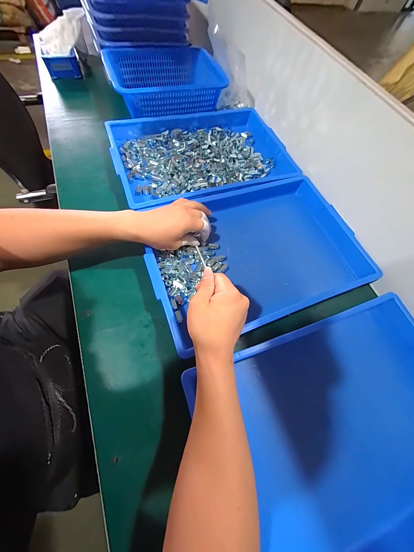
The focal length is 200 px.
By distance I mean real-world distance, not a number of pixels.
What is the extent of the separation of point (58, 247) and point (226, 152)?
18.24 inches

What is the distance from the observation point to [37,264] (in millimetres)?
328

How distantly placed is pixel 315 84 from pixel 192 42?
484 millimetres

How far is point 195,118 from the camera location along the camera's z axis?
1.806ft

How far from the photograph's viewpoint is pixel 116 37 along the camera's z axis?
1.778 ft

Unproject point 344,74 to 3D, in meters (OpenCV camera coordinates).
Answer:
(0.251, -0.367, 0.362)

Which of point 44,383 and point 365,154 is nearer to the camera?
point 44,383

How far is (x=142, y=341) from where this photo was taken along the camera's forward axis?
33.9cm

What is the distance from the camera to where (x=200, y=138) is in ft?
1.78

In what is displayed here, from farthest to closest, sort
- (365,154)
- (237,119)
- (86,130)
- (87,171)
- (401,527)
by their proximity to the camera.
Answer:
(237,119) → (86,130) → (87,171) → (365,154) → (401,527)

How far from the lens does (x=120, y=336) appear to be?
33.8 centimetres

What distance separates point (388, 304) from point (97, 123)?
0.83 meters

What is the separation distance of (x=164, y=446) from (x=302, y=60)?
2.466 feet

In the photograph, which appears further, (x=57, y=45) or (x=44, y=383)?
(x=57, y=45)

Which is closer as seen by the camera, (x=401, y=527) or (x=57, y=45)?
(x=401, y=527)

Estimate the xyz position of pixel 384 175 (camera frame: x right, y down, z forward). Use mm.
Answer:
(385, -218, 432)

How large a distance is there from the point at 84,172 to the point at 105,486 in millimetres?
593

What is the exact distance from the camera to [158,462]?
0.908 feet

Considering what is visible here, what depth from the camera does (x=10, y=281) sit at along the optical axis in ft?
3.42

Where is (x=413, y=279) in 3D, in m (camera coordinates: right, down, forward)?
(0.458, 0.007, 0.440)

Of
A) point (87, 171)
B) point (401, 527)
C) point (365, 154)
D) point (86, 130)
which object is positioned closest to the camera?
point (401, 527)

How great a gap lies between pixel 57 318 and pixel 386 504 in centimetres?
63.4

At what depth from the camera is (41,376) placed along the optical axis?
34.4 centimetres
